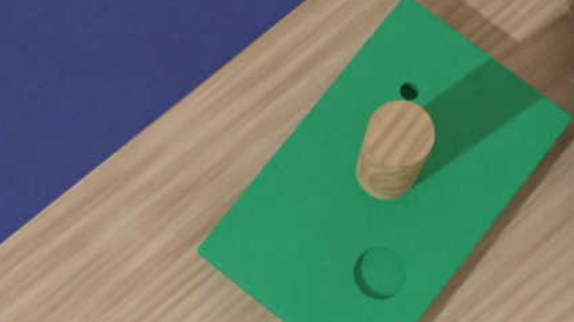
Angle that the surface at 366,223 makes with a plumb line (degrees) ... 90
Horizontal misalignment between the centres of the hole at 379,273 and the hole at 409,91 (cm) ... 7
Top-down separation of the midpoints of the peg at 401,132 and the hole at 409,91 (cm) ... 3
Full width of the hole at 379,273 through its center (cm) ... 2
